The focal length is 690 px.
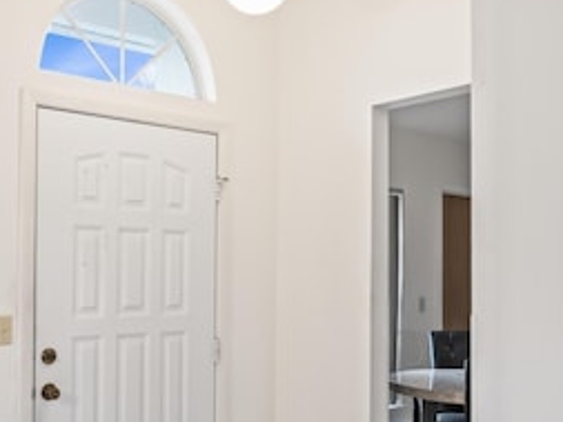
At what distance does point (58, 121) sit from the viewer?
2.65m

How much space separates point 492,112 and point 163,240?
6.30 ft

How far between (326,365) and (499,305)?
79.6 inches

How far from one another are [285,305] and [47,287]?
1208mm

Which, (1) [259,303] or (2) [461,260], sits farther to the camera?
(2) [461,260]

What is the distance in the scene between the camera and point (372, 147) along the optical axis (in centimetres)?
309

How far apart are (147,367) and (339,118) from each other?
4.59 ft

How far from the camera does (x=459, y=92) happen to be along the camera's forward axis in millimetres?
2842

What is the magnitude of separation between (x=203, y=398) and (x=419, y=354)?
10.2 feet

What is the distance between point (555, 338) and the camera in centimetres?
113

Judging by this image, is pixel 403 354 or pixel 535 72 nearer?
pixel 535 72

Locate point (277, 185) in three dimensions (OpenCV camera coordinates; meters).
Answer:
(-0.04, -0.12, 3.42)

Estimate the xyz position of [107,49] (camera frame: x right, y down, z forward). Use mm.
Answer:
(-742, -676, 2911)

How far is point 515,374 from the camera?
118 centimetres

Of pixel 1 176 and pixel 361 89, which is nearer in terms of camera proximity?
pixel 1 176

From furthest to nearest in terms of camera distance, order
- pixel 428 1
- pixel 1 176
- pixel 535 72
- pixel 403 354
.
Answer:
pixel 403 354 → pixel 428 1 → pixel 1 176 → pixel 535 72

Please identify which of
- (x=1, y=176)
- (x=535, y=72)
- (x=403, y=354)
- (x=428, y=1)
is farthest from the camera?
(x=403, y=354)

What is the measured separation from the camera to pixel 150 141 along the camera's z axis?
2915 millimetres

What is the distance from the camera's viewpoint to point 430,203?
585 centimetres

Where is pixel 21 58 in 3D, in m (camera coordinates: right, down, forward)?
(-0.98, -0.57, 2.55)

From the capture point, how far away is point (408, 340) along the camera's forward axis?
18.5 ft

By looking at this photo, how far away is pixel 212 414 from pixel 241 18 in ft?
6.08

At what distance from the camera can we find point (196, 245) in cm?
307
